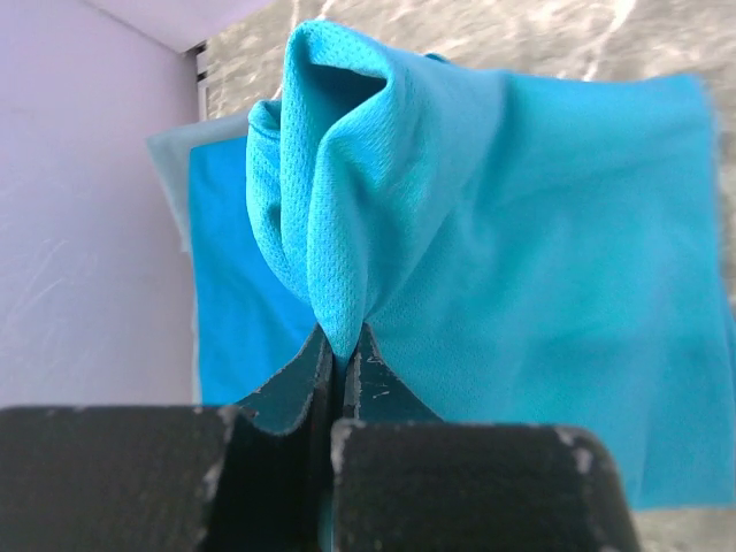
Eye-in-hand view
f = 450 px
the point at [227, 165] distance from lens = 336mm
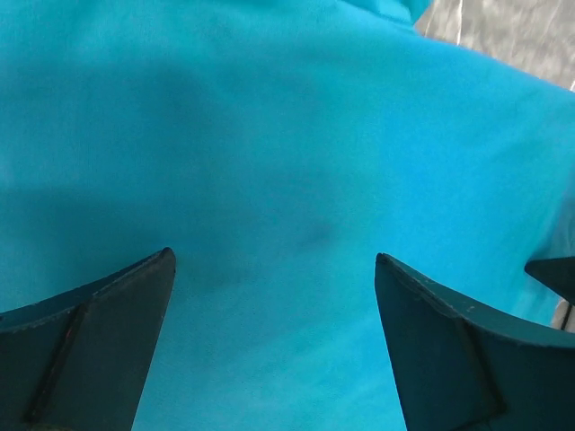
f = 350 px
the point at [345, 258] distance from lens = 206mm
